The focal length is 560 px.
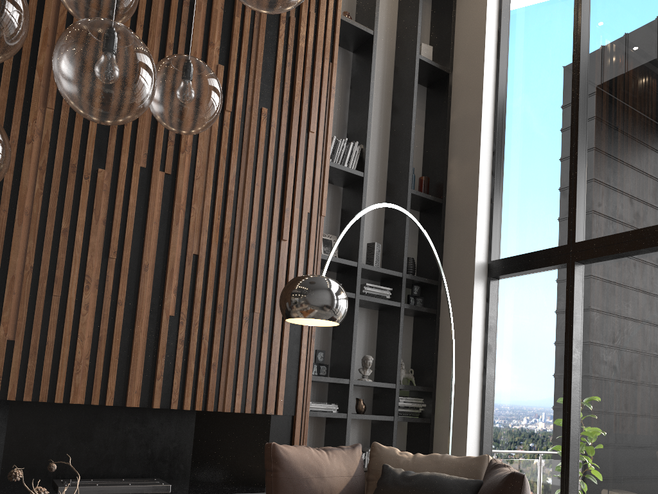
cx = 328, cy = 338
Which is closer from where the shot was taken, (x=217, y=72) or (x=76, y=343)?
(x=76, y=343)

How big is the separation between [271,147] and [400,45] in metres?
2.30

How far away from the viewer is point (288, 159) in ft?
14.4

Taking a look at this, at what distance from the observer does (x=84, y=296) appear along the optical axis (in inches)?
140

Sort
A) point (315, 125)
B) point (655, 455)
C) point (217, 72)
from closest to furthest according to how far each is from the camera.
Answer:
point (655, 455) → point (217, 72) → point (315, 125)

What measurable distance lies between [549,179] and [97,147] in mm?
3610

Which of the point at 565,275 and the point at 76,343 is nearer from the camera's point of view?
the point at 76,343

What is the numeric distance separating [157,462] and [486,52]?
4.71 m

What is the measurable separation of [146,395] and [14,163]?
1.62m

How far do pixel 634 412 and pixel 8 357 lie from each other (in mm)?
4138

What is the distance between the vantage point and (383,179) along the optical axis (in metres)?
5.55

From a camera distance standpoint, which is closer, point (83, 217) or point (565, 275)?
point (83, 217)

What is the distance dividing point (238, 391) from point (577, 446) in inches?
103

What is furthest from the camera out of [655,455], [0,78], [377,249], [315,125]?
[377,249]

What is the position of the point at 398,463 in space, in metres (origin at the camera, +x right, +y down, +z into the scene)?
(0.43, 0.77, 3.46)

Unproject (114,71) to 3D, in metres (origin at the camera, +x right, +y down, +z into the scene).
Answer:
(-0.49, -0.61, 1.29)

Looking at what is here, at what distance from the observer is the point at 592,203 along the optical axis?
4471 millimetres

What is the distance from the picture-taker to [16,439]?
372cm

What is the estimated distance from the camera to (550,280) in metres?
4.71

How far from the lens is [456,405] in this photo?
5082 mm

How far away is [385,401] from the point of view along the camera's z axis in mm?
5171

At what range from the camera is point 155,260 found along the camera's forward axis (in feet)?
12.6

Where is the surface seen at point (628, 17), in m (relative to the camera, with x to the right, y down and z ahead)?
(2.34, -2.51, 4.40)
